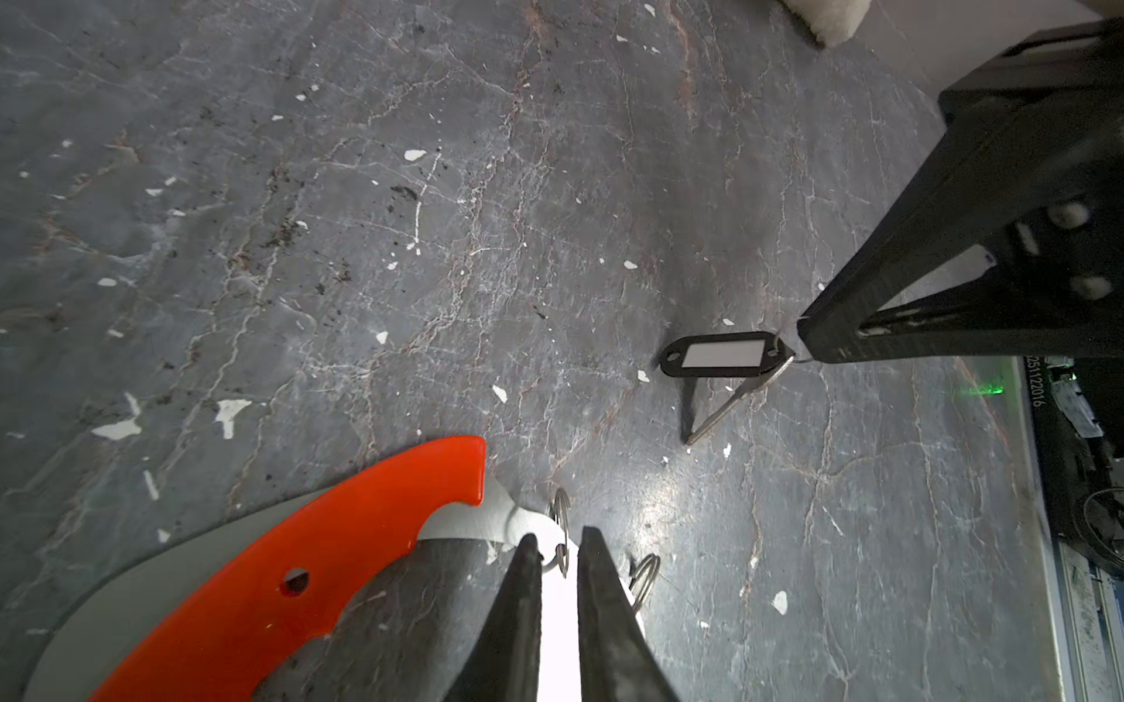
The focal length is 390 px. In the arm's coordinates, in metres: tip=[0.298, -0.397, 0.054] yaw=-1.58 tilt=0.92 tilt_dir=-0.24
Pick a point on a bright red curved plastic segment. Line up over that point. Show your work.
Bright red curved plastic segment: pixel (247, 620)
Where the gripper would land: (521, 549)
Error right in the picture ~ -0.071 m
Error up in the picture ~ -0.013 m
Picture right, in the arm's axes = (cos(yaw), sin(yaw)) = (cos(-1.58), sin(-1.58)) = (-0.009, -1.000)
Picture up, in the arm's axes = (-sin(yaw), cos(yaw)) = (1.000, -0.009)
Move = error right * picture right + error up * picture up = -0.071 * (-0.009, -1.000) + (-0.013) * (1.000, -0.009) = (-0.012, 0.071) m
Goal = tip + move = (0.298, -0.397) + (-0.012, 0.071) = (0.286, -0.326) m
Distance to move = sqrt((-0.012)**2 + 0.071**2) = 0.072 m
Already lined up (within 0.02 m)? 0.072 >= 0.02, so no
